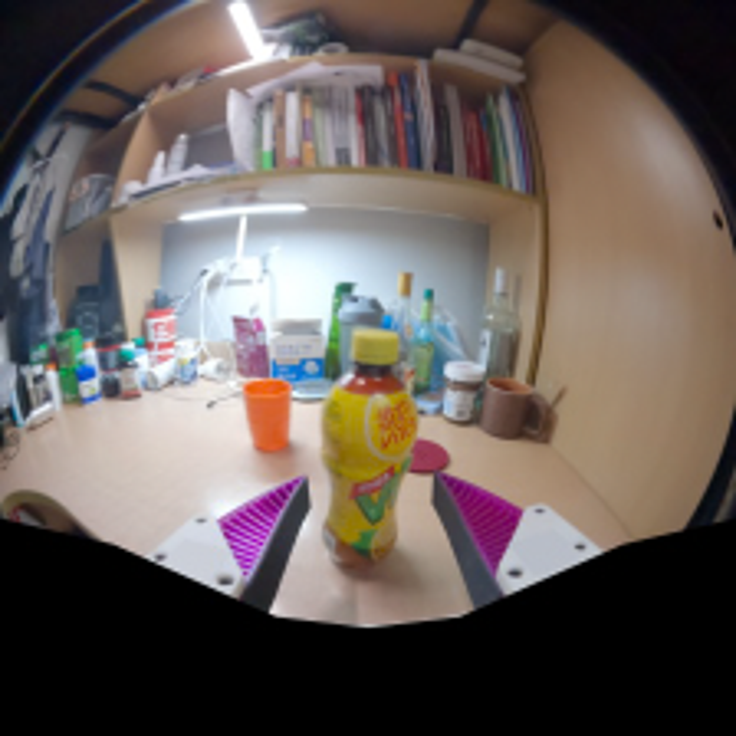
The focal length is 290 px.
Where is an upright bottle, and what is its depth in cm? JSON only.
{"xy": [369, 445], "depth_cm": 17.0}
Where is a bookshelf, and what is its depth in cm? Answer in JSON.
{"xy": [363, 133], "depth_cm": 43.1}
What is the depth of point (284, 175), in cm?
42.5
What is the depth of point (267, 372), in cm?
70.1
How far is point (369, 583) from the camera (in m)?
0.201
